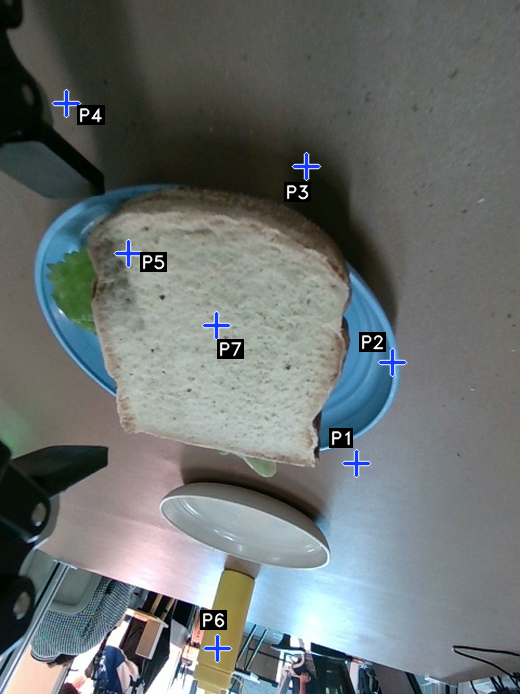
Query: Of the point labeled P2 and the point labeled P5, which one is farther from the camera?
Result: That would be the point labeled P2.
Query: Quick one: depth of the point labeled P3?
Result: 16.5 centimeters.
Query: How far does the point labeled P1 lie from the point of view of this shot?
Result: The camera is 33.4 centimeters from the point labeled P1.
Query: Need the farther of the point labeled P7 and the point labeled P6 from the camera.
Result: It would be the point labeled P6.
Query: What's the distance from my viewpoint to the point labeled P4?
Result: Approximately 17.2 centimeters.
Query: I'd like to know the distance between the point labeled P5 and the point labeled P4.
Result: That's roughly 7.6 centimeters.
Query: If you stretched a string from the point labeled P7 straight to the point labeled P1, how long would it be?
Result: ~21.7 centimeters
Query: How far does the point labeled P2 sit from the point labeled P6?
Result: 70.0 centimeters or so.
